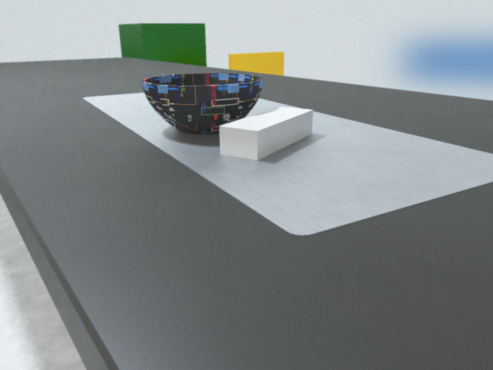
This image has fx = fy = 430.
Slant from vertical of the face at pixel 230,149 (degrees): 0
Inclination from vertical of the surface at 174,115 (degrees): 36
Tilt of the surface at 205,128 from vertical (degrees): 48
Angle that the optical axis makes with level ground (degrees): 20
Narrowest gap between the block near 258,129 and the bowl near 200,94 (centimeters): 1.6
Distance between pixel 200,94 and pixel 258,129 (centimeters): 7.2
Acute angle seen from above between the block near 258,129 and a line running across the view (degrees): 58
